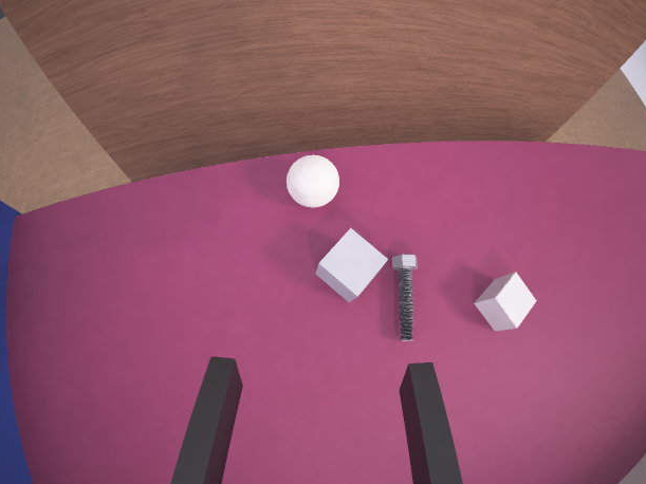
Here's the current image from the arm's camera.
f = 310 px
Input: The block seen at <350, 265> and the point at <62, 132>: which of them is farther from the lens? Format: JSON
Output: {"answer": "point at <62, 132>"}
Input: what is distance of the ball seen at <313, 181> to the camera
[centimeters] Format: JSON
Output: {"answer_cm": 30.2}
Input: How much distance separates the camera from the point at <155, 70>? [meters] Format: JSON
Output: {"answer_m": 0.494}
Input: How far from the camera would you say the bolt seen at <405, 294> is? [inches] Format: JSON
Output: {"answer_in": 12.3}
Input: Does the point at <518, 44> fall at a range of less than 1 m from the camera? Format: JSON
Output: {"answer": true}
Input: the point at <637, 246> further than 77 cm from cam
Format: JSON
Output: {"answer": false}
